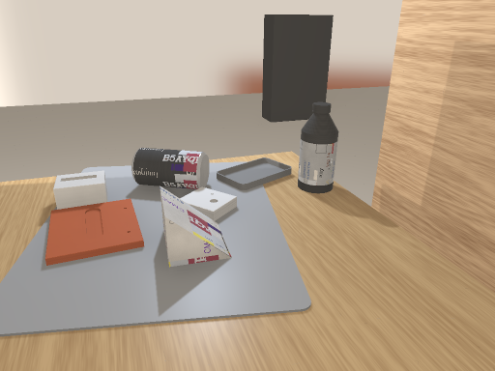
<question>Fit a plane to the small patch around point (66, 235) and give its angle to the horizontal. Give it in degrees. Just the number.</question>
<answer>0</answer>
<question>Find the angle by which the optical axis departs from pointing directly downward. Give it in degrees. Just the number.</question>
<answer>67</answer>
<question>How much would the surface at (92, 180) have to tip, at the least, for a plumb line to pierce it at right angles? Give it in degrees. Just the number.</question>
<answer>1</answer>
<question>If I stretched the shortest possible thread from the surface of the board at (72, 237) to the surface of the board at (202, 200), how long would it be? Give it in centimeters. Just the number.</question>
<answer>6.4</answer>
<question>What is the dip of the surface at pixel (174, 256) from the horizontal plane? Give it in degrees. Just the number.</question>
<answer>90</answer>
